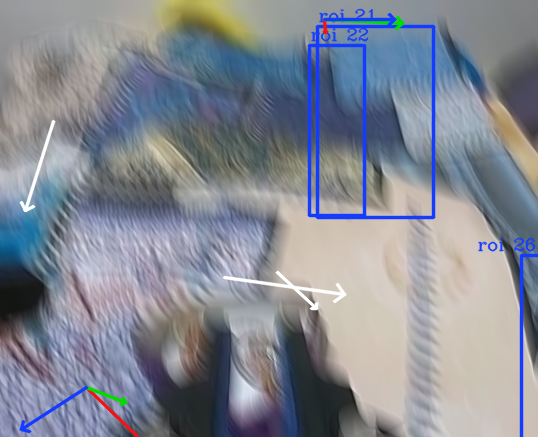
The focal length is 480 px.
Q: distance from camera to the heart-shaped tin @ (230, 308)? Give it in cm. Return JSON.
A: {"estimate_cm": 26.7}
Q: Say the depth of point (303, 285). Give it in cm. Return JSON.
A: {"estimate_cm": 30.6}
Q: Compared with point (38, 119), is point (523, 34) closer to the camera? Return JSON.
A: {"estimate": false}
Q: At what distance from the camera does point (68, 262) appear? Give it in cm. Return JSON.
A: {"estimate_cm": 34.1}
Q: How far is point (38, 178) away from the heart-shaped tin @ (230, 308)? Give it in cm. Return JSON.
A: {"estimate_cm": 40.1}
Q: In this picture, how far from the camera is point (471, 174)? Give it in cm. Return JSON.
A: {"estimate_cm": 50.0}
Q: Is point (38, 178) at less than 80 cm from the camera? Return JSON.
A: {"estimate": true}
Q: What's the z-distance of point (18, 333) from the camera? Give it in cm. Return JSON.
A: {"estimate_cm": 27.7}
